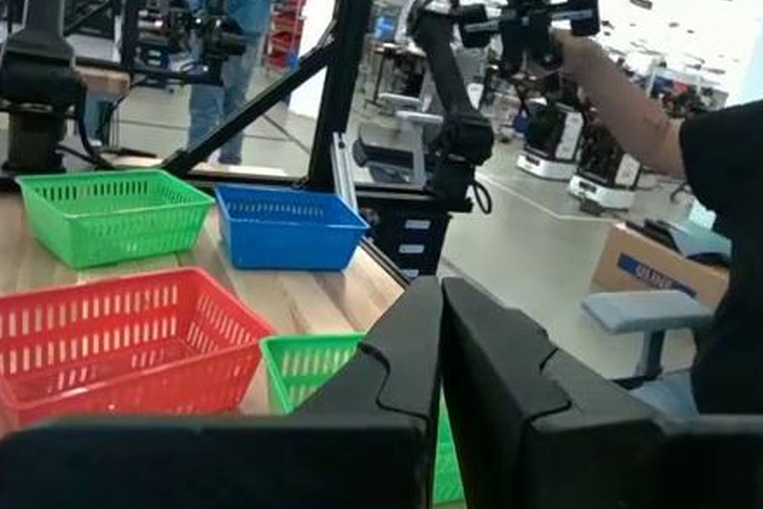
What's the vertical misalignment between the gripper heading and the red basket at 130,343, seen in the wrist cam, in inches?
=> down: 7.0 inches
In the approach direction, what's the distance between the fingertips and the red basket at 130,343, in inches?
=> 9.9 inches
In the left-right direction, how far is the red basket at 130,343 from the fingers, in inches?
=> left: 8.1 inches
